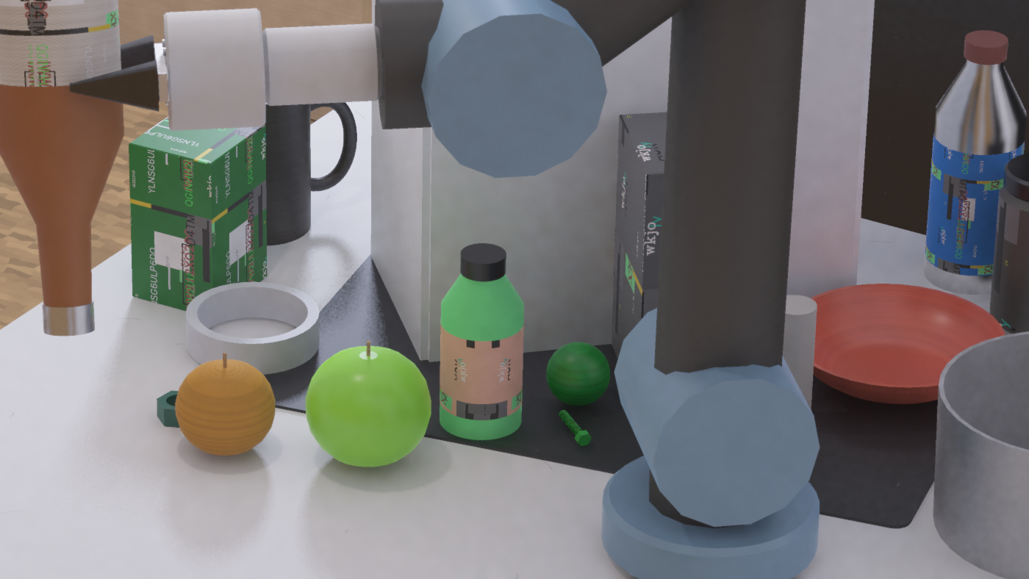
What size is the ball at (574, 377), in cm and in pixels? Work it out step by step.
Physical size ≈ 4.2 cm
Endpoints: (556, 396), (600, 351)
Size in the image = √((600 − 556)² + (396 − 351)²) = 63 px
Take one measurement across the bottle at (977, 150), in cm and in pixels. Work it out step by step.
Physical size ≈ 19.1 cm
Endpoints: (967, 294), (987, 30)
Size in the image = √((987 − 967)² + (294 − 30)²) = 265 px
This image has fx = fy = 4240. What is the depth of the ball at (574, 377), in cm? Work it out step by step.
Depth = focal length × physical size ÷ size in the image = 4240 × 4.2 ÷ 63 = 282.7 cm
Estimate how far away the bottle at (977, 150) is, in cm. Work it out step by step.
Depth = focal length × physical size ÷ size in the image = 4240 × 19.1 ÷ 265 = 305.6 cm
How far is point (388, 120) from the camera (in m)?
2.45
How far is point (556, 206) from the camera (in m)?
2.86
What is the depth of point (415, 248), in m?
2.88
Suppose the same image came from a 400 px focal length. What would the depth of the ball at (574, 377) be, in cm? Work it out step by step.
Depth = focal length × physical size ÷ size in the image = 400 × 4.2 ÷ 63 = 26.7 cm
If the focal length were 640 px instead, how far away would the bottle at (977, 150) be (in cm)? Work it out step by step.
Depth = focal length × physical size ÷ size in the image = 640 × 19.1 ÷ 265 = 46.1 cm
